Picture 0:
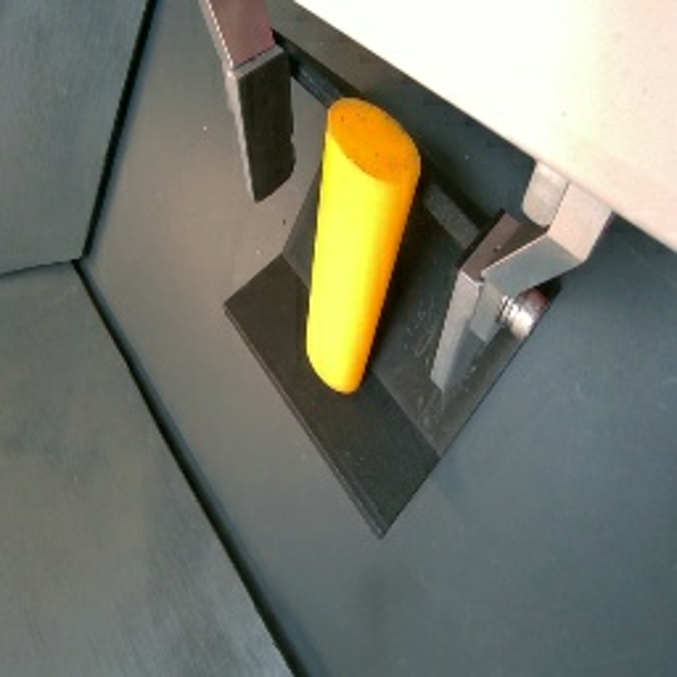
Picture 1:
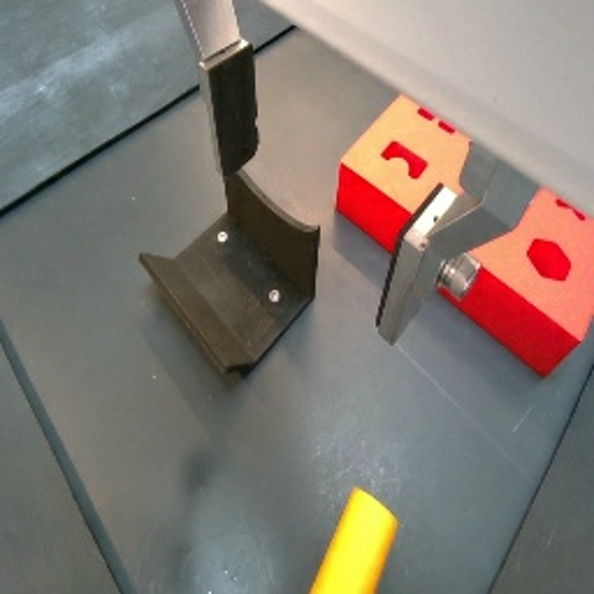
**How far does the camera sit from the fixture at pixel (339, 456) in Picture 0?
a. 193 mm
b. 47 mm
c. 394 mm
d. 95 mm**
a

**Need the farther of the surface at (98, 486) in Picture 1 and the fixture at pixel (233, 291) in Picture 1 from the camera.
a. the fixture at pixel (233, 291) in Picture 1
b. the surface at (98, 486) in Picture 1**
a

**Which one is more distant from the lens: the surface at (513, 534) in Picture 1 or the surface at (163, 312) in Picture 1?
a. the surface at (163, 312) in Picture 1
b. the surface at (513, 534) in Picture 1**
a

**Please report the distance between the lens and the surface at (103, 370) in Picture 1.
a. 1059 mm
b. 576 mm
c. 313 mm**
c

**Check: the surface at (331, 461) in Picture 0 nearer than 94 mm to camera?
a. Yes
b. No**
b

